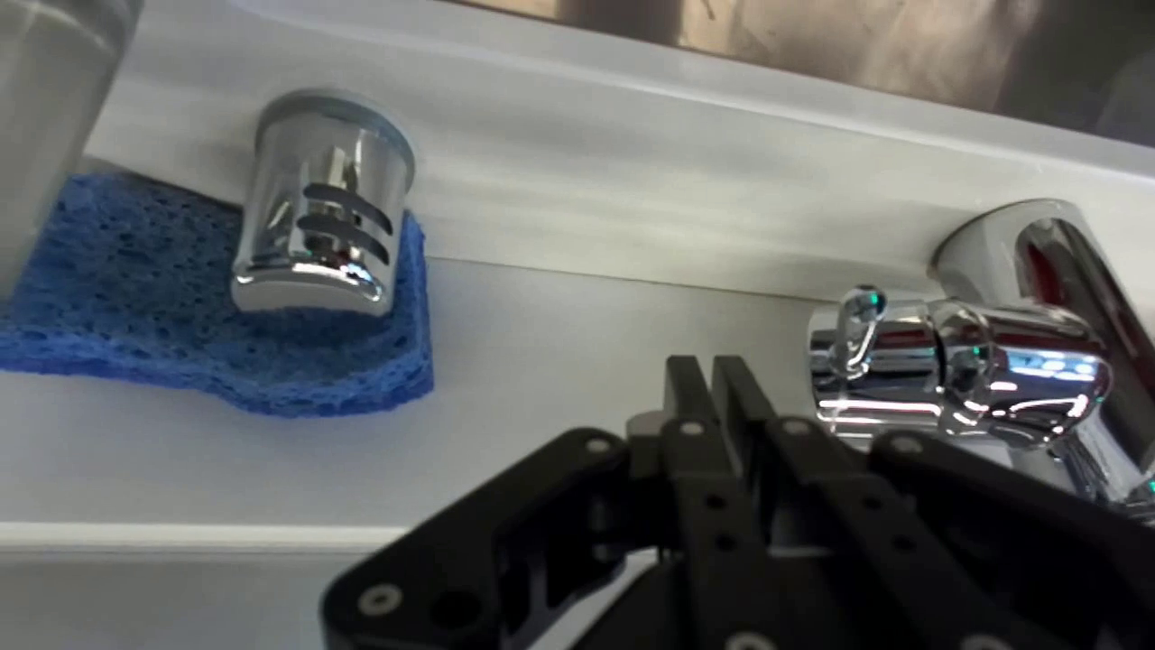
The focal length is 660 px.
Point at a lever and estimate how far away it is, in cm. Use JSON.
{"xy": [854, 331], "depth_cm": 20.4}
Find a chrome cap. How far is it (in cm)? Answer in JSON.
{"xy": [326, 208], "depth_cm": 16.6}
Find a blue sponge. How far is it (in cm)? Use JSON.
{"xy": [217, 308], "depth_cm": 18.7}
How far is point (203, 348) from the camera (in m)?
0.18
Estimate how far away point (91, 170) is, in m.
0.20
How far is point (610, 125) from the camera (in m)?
0.20
